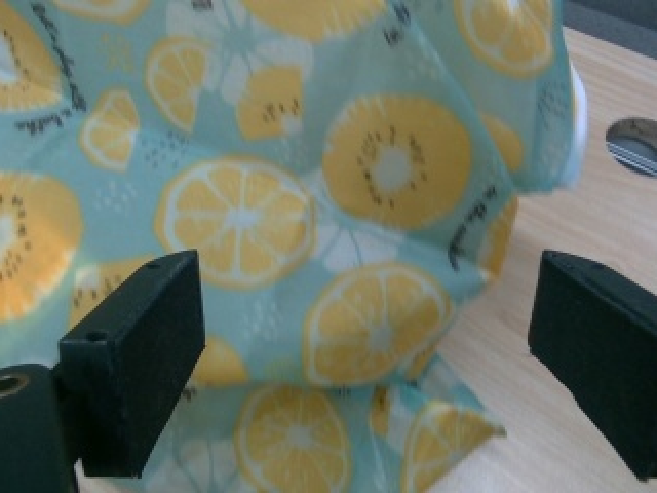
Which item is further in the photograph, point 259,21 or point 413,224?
point 413,224

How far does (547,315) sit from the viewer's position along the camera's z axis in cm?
9.3

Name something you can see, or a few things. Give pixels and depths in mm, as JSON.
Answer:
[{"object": "cloth", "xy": [245, 206], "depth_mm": 151}]

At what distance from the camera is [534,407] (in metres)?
0.21

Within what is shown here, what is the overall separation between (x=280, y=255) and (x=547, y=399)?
0.15 m

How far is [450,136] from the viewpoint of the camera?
13.8 centimetres

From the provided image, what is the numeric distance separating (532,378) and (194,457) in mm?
156

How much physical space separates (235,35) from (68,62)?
59mm

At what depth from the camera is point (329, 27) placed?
12.8 centimetres

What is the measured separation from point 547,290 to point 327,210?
0.08 m

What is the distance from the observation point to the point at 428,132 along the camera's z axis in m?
0.14

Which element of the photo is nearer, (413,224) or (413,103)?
(413,103)

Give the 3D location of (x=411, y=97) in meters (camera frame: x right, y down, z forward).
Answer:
(0.025, -0.045, 0.133)

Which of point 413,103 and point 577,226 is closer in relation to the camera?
point 413,103

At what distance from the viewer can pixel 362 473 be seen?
0.18m

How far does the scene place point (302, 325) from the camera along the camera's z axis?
0.498ft

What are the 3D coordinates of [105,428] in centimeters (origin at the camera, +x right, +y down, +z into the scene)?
(-3.4, 2.7, 6.7)

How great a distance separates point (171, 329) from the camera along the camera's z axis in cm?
8.3
